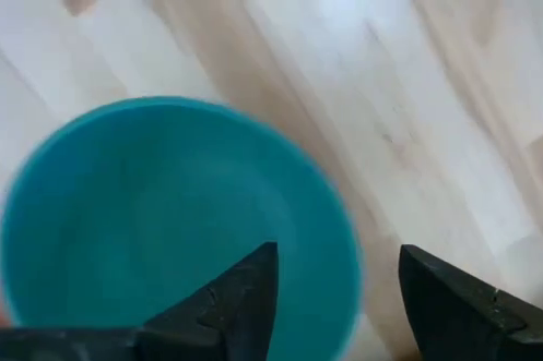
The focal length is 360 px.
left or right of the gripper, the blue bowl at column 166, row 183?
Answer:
Left
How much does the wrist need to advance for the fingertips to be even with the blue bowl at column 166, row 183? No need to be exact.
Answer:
0.09 metres
